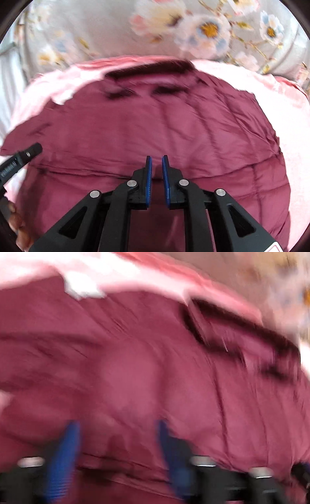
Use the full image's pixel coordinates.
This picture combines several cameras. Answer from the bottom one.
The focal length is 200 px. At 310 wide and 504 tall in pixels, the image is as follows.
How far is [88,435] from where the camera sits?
0.14 meters

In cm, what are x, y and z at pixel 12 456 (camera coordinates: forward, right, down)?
(10.7, -9.6, 5.7)

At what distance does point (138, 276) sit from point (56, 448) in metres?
0.38

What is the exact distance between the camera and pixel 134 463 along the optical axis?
0.14 m

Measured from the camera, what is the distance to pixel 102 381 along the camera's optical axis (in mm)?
177

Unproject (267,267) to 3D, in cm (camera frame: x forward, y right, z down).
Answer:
(36.0, 27.2, -24.0)

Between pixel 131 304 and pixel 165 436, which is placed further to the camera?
pixel 131 304

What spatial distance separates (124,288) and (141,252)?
7.36 inches

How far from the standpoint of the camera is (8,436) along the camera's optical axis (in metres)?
0.11

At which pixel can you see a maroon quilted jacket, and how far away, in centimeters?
[182,387], 20.9 centimeters

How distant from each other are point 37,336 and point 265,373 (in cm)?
31.9

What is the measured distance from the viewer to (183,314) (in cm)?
30.6

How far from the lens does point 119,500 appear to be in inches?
4.55

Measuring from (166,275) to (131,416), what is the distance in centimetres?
38.1

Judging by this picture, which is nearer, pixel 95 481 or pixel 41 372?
pixel 95 481

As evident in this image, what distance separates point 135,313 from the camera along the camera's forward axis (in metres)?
0.27

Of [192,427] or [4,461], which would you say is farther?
[192,427]

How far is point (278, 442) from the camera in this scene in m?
0.21
